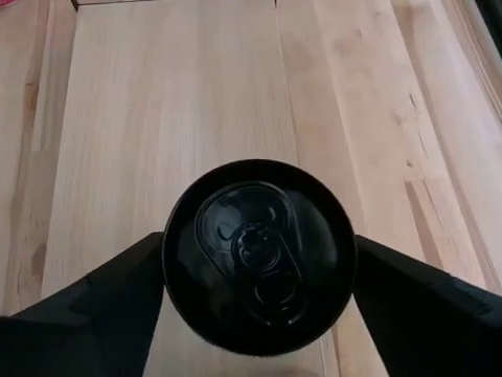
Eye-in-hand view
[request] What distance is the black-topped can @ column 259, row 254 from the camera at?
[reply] 0.092 metres
